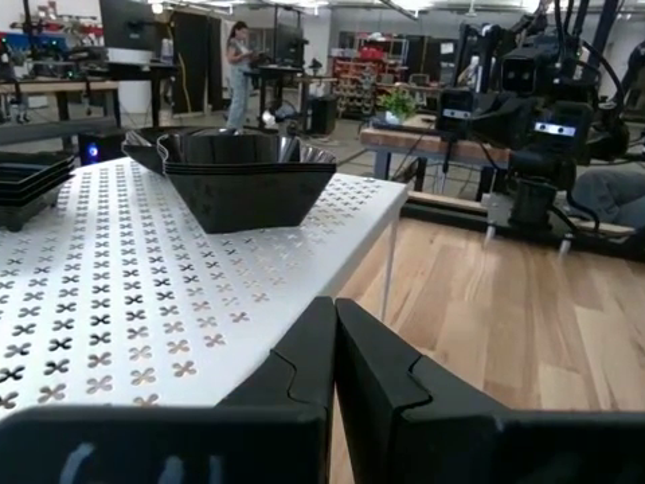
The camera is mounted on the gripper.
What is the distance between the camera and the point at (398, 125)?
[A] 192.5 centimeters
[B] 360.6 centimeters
A

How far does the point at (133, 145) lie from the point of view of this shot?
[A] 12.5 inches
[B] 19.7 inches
A

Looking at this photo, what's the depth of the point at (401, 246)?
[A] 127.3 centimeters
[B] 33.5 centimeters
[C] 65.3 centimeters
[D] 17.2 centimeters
C

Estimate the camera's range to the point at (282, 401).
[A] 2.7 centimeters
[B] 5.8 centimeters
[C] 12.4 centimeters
B

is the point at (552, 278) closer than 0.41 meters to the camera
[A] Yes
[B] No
B

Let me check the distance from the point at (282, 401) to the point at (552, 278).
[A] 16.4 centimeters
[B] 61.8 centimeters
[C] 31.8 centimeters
B

